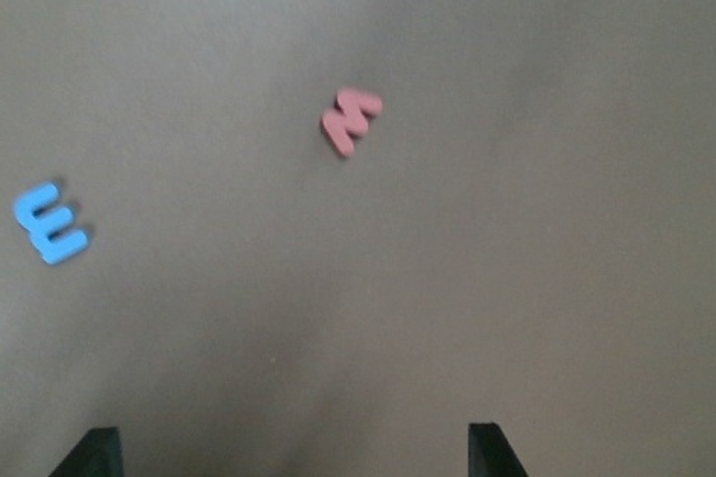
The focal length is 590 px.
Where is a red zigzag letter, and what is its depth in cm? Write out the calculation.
Position in the image: (342, 125)
Edge pixels: (332, 142), (365, 93)
Size in the image = sqrt((365 - 332)^2 + (142 - 93)^2) = 59 px
Physical size: about 3.2 cm
Distance = focal length * physical size / size in the image = 590 * 3.2 / 59 = 32.0 cm
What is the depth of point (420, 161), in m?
0.338
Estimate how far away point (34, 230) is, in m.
0.292
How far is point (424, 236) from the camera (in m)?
0.343
